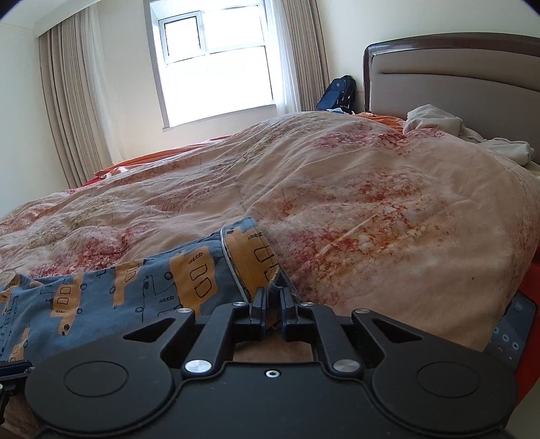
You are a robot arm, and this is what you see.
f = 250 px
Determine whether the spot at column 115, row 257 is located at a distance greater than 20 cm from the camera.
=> yes
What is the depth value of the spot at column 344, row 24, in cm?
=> 166.5 cm
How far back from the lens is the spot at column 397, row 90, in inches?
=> 48.0 in
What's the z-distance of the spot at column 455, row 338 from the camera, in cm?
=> 12.3 cm
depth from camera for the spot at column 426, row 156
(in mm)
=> 232 mm
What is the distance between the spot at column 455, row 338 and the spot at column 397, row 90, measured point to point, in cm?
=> 157.3 cm
